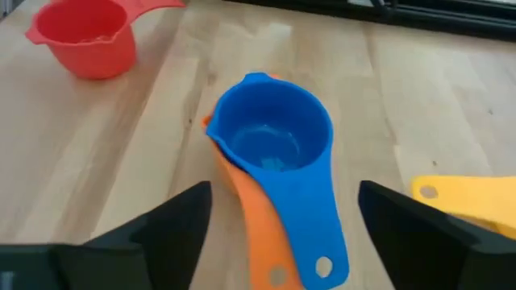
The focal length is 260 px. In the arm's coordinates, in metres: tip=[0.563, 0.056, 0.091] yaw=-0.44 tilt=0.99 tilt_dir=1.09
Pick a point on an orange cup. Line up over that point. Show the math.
Orange cup: at (275, 276)
Spot straight below the gripper: (273, 223)
Gap right in the image ≈ 0.001 m
Gap up in the image ≈ -0.024 m
Image right, in the arm's axes = (cos(yaw), sin(yaw)) = (cos(-0.44), sin(-0.44)) = (0.905, -0.426)
Image up, in the arm's axes = (-sin(yaw), cos(yaw)) = (0.426, 0.905)
Move = gap right × image right + gap up × image up = 0.001 × (0.905, -0.426) + (-0.024) × (0.426, 0.905) = (-0.009, -0.022) m
Goal = tip + move = (0.563, 0.056) + (-0.009, -0.022) = (0.554, 0.034) m
Length of the move = √((-0.009)² + (-0.022)²) = 0.024 m
Lined up to begin with (within 0.02 m)? 0.024 ≥ 0.02, so no
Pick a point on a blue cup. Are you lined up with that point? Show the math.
Blue cup: at (269, 129)
Spot straight below the gripper: (273, 223)
Gap right in the image ≈ 0.002 m
Gap up in the image ≈ 0.090 m
Image right, in the arm's axes = (cos(yaw), sin(yaw)) = (cos(-0.44), sin(-0.44)) = (0.905, -0.426)
Image up, in the arm's axes = (-sin(yaw), cos(yaw)) = (0.426, 0.905)
Move = gap right × image right + gap up × image up = 0.002 × (0.905, -0.426) + 0.090 × (0.426, 0.905) = (0.040, 0.081) m
Goal = tip + move = (0.563, 0.056) + (0.040, 0.081) = (0.603, 0.137) m
Length of the move = √(0.040² + 0.081²) = 0.090 m
Lined up (within 0.02 m)? 0.090 ≥ 0.02, so no
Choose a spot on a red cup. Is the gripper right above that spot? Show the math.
Red cup: at (81, 26)
Spot straight below the gripper: (273, 223)
Gap right in the image ≈ -0.181 m
Gap up in the image ≈ 0.190 m
Image right, in the arm's axes = (cos(yaw), sin(yaw)) = (cos(-0.44), sin(-0.44)) = (0.905, -0.426)
Image up, in the arm's axes = (-sin(yaw), cos(yaw)) = (0.426, 0.905)
Move = gap right × image right + gap up × image up = -0.181 × (0.905, -0.426) + 0.190 × (0.426, 0.905) = (-0.083, 0.249) m
Goal = tip + move = (0.563, 0.056) + (-0.083, 0.249) = (0.480, 0.305) m
Length of the move = √((-0.083)² + 0.249²) = 0.262 m
Lined up (within 0.02 m)? 0.262 ≥ 0.02, so no
